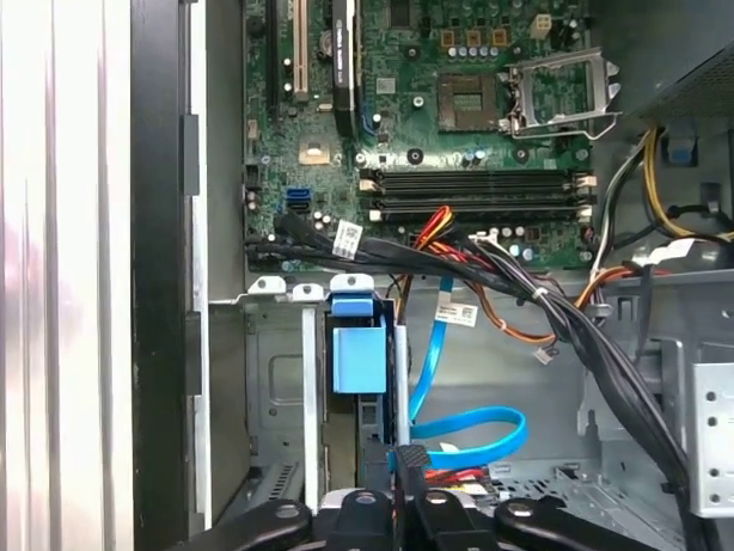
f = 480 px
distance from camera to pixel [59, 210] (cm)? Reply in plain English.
Looking through the camera, pixel [59, 210] is about 35.3 cm away.
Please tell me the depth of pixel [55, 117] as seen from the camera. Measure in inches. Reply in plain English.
The depth of pixel [55, 117] is 14.0 in.
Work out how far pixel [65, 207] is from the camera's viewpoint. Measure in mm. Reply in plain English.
From the viewpoint of this photo, pixel [65, 207] is 353 mm away.
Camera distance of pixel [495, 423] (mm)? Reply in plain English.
Looking through the camera, pixel [495, 423] is about 344 mm away.
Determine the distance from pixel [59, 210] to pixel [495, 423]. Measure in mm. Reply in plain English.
As the crow flies, pixel [59, 210] to pixel [495, 423] is 362 mm.
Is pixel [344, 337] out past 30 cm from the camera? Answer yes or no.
no
